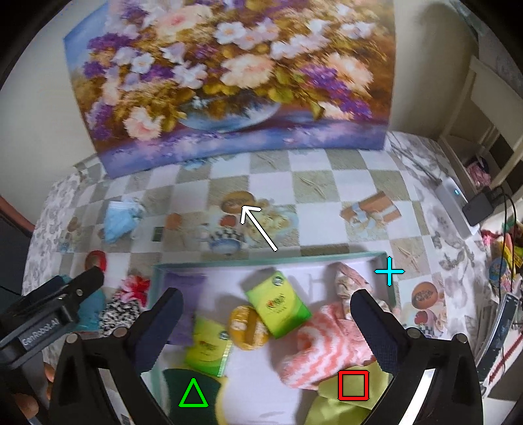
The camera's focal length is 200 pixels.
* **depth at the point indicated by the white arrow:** 28.8 cm
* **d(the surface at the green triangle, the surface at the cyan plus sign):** 26.2 cm
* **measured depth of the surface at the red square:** 13.1 cm
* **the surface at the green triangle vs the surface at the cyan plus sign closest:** the surface at the green triangle
